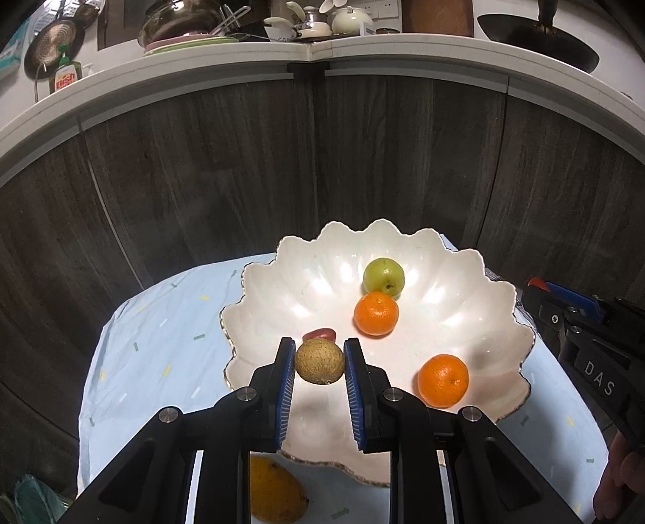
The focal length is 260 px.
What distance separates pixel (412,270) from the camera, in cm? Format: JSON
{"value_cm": 31}
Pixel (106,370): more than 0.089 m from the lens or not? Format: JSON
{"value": true}
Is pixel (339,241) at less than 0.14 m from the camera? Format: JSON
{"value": false}
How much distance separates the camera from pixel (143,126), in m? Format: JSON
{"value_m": 0.27}
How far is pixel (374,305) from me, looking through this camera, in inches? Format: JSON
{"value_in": 10}
